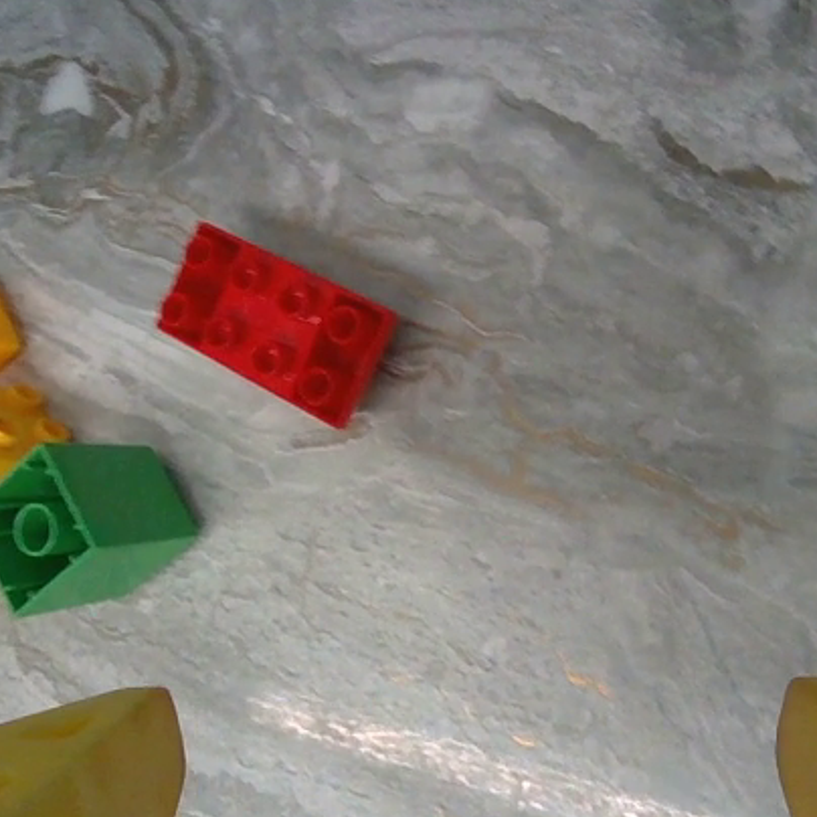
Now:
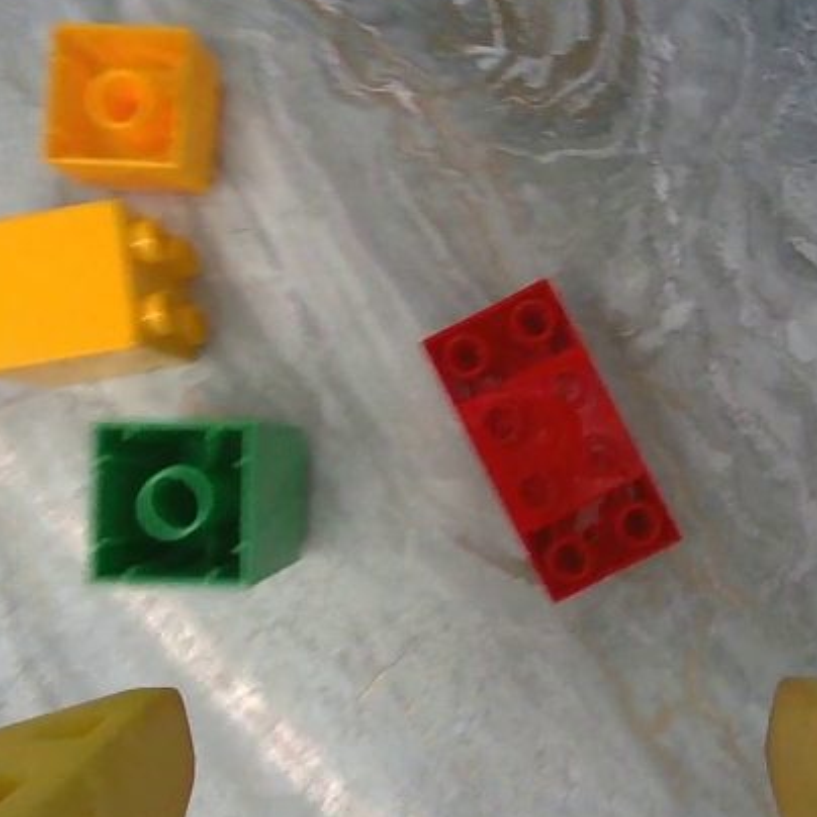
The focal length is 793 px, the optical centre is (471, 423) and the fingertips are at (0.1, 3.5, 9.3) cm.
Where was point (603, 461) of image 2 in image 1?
[304, 304]
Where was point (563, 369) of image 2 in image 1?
[240, 268]
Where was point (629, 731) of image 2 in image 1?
[500, 492]
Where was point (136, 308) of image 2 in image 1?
out of view
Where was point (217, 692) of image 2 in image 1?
[217, 674]
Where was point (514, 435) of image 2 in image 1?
[232, 335]
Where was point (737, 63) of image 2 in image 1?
out of view
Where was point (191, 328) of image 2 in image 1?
[43, 433]
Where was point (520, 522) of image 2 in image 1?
[277, 390]
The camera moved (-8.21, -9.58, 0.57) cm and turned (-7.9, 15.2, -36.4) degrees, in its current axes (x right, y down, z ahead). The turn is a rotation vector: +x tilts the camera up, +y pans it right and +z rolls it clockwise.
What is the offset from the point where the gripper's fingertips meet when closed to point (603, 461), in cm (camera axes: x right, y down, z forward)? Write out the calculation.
In image 1: (304, 304)
Lens distortion: small
Without the rotation = (304, 304) rotated by (7.9, -15.2, 36.4) degrees = (227, 25)
Shift in y = 25 - 461 = -436 px
Pixels from centre = 25 - 423 = -398 px
Depth = (focal length * move down - pixels from centre * move ahead) / shift = (793 * (-9.58) - (-398) * 0.57) / (-436) = (-7596.94 - (-226.86)) / (-436) = -7370.08 / (-436) = 16.9 cm
Right of the camera = (x - centre x) * depth / focal length = (603 - 471) * 16.9 / 793 = 2.8 cm
Down from the camera = (y - centre y) * depth / focal length = (461 - 423) * 16.9 / 793 = 0.8 cm
From the fingertips = (right, down, depth) - fingertips = (2.8, 0.8, 16.9) - (0.1, 3.5, 9.3) = (2.7, -2.7, 7.6) cm
Between the fingers? no
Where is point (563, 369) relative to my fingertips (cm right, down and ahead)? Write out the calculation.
In image 1: (240, 268)
Lens distortion: small
Without the rotation = (240, 268) rotated by (7.9, -15.2, 36.4) degrees = (187, -62)
Shift in y = -62 - 369 = -431 px
Pixels from centre = -62 - 423 = -485 px
Depth = (focal length * move down - pixels from centre * move ahead) / shift = (793 * (-9.58) - (-485) * 0.57) / (-431) = (-7596.94 - (-276.45)) / (-431) = -7320.49 / (-431) = 17.0 cm
Right of the camera = (x - centre x) * depth / focal length = (563 - 471) * 17.0 / 793 = 2.0 cm
Down from the camera = (y - centre y) * depth / focal length = (369 - 423) * 17.0 / 793 = -1.2 cm
From the fingertips = (right, down, depth) - fingertips = (2.0, -1.2, 17.0) - (0.1, 3.5, 9.3) = (1.9, -4.7, 7.7) cm
Between the fingers? no
